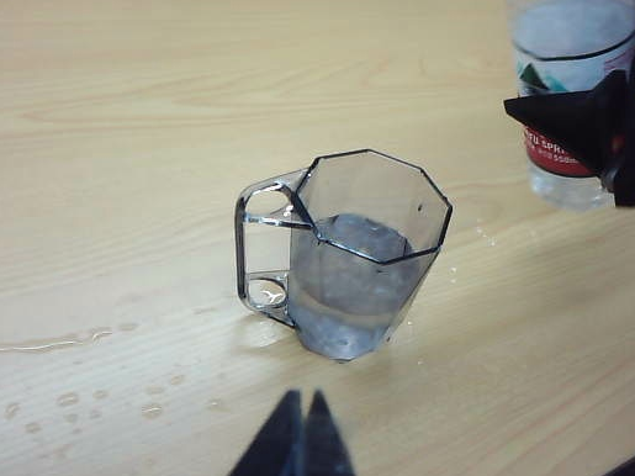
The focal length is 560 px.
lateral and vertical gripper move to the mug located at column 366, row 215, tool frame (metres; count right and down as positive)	[0.011, 0.093]
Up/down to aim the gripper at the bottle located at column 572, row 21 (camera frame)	up
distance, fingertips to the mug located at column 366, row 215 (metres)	0.234
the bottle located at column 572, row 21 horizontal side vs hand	right
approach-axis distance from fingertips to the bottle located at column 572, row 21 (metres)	0.238
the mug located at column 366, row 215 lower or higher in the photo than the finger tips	higher
